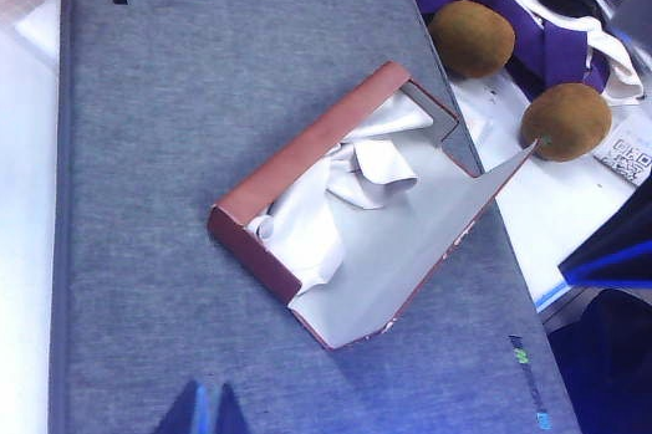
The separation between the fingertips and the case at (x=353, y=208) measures 25.2 cm.
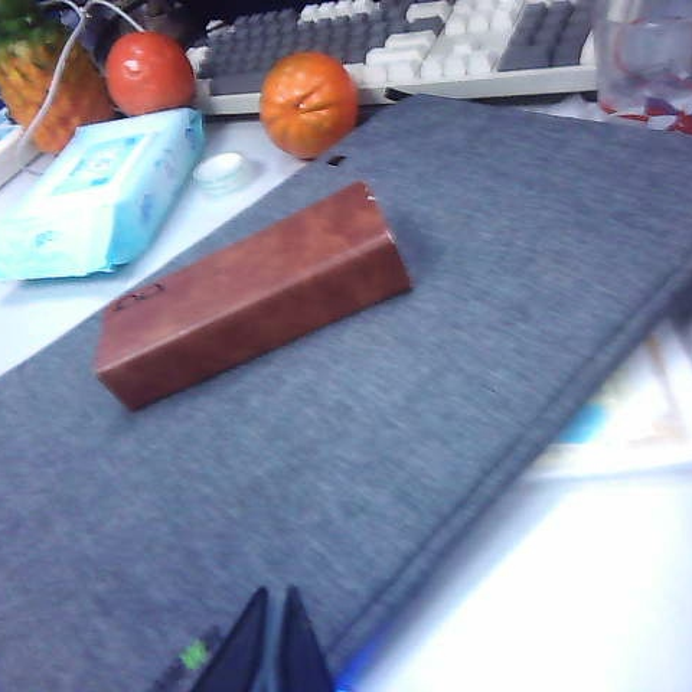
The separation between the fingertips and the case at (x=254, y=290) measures 23.5 cm.
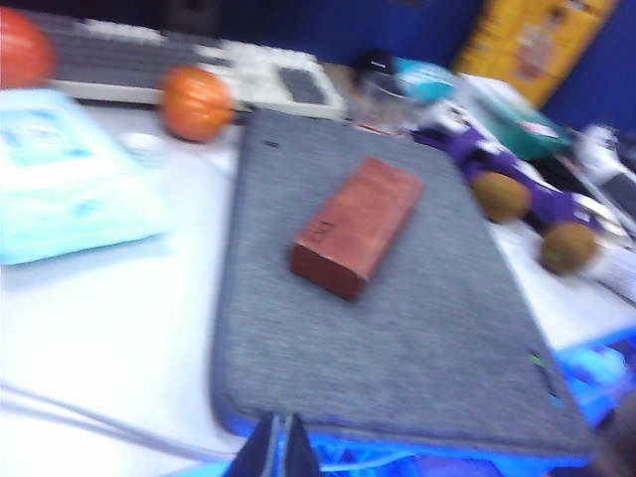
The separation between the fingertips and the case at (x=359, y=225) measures 29.0 cm.
